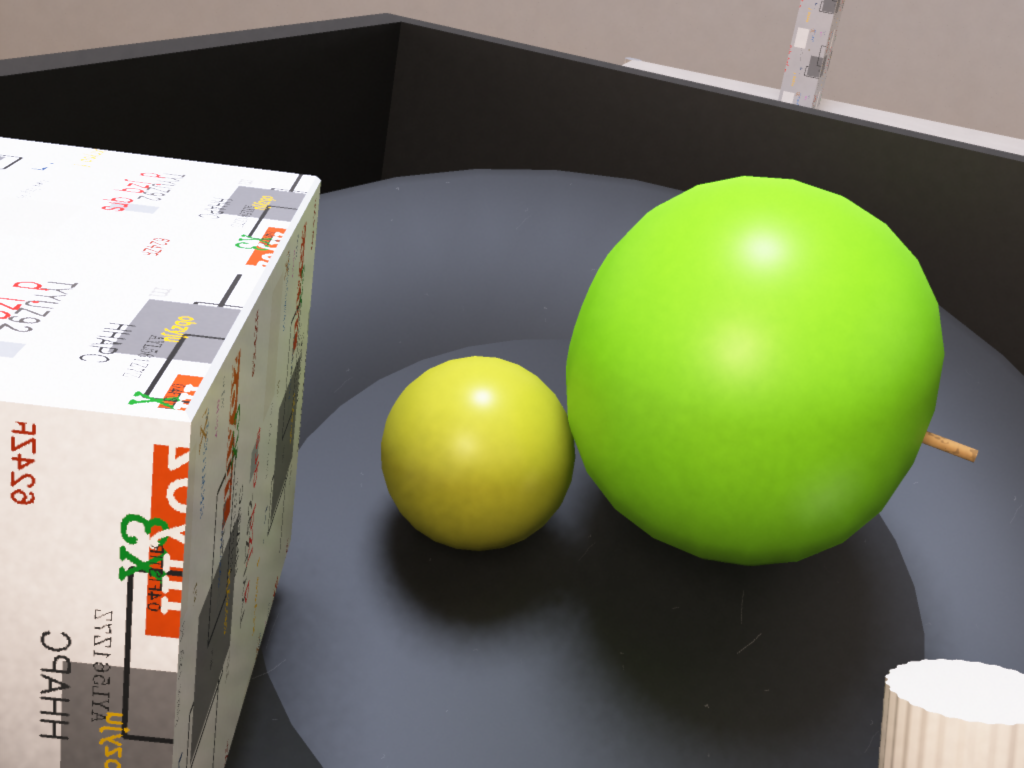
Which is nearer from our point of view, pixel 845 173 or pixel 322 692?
pixel 322 692

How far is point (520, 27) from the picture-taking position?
3935 millimetres

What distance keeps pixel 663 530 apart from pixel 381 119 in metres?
0.237

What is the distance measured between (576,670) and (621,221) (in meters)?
0.131

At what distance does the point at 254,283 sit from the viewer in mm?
188

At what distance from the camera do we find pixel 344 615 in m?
0.280

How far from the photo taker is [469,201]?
359 mm

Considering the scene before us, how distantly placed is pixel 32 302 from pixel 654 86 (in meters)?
0.290

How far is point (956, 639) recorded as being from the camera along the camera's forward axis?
0.294 metres

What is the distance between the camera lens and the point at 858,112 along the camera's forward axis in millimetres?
1657

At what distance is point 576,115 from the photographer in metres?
0.441

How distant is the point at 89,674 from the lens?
15.3 cm

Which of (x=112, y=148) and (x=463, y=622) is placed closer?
(x=463, y=622)

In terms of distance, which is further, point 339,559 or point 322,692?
point 339,559

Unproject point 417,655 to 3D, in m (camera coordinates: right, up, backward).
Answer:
(-0.019, -0.054, -0.276)

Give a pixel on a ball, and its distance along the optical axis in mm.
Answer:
(477, 453), 268 mm

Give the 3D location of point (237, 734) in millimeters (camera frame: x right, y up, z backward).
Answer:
(-50, -64, -256)

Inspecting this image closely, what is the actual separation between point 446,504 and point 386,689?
1.47 inches
